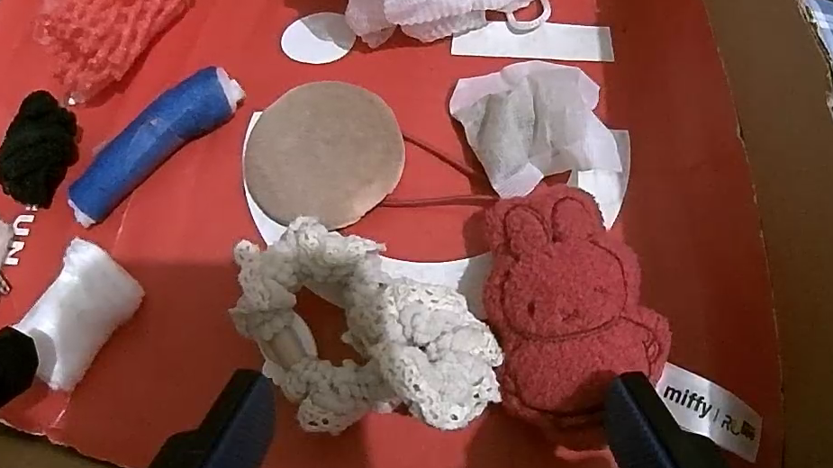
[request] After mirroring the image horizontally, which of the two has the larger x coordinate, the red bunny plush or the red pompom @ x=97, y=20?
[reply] the red pompom
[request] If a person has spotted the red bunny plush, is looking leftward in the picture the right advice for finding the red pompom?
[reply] yes
